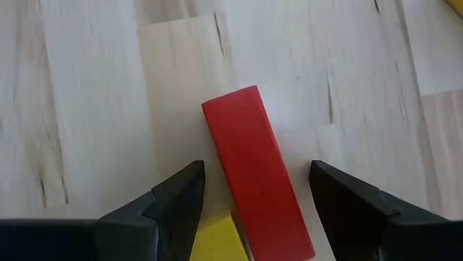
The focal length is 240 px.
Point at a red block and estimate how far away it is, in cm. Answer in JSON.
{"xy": [270, 217], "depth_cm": 8.8}
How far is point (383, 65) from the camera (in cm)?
11.1
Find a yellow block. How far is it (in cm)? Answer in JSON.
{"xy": [218, 246], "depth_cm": 9.7}
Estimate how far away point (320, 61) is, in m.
0.11
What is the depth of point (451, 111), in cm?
11.1
